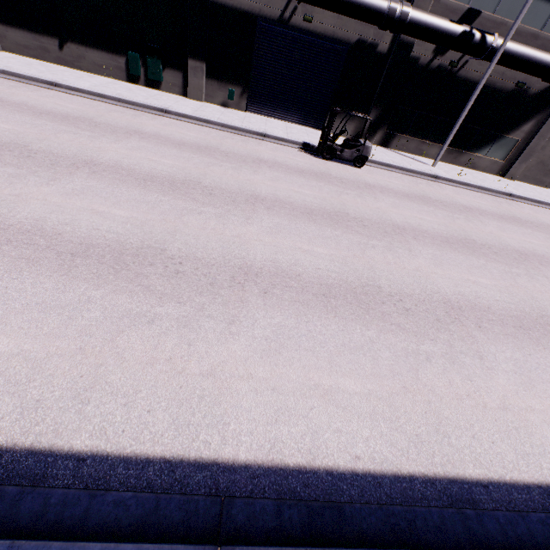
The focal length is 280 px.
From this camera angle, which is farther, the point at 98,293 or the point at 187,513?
the point at 98,293

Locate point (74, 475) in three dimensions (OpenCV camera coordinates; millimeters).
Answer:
(-2084, 2084, 2855)

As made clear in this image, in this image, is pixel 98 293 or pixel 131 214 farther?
pixel 131 214

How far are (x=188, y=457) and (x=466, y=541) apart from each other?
3290 millimetres

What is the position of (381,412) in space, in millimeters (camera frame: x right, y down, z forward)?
(1601, 2081, 4148)

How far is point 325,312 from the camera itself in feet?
18.1

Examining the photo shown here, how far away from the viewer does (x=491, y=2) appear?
14.1m

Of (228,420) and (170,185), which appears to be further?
(170,185)

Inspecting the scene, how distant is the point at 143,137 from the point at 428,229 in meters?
11.4

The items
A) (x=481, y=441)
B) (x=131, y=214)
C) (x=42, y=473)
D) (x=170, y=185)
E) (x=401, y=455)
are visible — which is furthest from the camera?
(x=170, y=185)

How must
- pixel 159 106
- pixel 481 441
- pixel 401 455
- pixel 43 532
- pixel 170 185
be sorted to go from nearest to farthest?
pixel 43 532, pixel 401 455, pixel 481 441, pixel 170 185, pixel 159 106

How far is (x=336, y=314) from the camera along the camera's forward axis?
5.55m

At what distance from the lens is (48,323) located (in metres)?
4.05

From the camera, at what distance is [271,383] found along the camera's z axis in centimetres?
411

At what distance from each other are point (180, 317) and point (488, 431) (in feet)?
17.2

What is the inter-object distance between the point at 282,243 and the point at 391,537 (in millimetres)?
5625

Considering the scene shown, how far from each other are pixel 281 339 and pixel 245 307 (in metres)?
0.93

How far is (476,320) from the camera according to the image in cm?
644

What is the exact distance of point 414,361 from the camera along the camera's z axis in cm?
507

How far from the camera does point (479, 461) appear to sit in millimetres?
3924

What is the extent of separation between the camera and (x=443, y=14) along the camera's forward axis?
1430 centimetres

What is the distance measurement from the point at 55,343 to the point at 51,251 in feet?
7.23

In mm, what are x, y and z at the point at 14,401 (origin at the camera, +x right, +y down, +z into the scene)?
(-3062, 1488, 3229)
